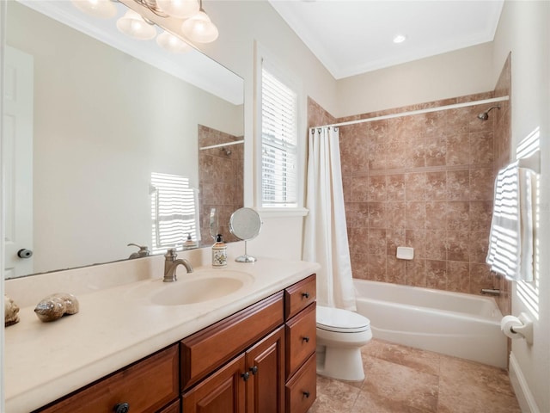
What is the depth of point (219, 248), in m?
1.46
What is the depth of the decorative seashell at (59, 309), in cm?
75.3
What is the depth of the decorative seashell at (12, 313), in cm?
72.0
